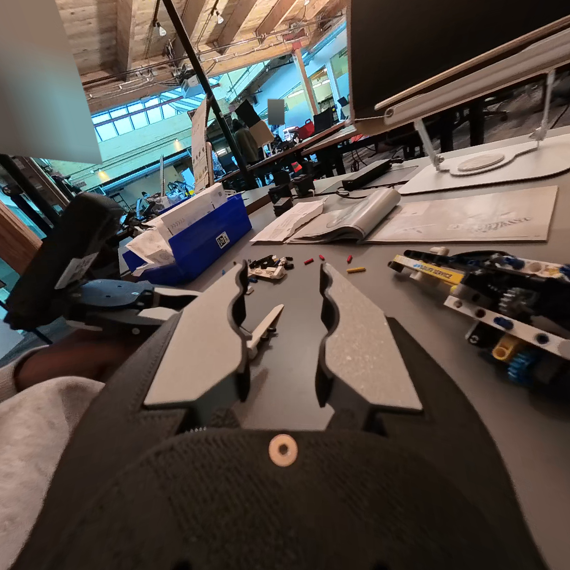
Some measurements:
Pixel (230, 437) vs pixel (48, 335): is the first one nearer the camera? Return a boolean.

True

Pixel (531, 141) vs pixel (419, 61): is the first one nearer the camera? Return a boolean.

False

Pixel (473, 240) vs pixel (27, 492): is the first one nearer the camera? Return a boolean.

False

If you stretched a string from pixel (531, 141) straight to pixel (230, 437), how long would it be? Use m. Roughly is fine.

0.64

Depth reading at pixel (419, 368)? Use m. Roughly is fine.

0.07

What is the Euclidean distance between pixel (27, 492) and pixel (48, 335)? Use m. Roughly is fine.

4.30

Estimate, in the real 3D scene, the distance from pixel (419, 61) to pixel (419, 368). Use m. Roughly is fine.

0.45

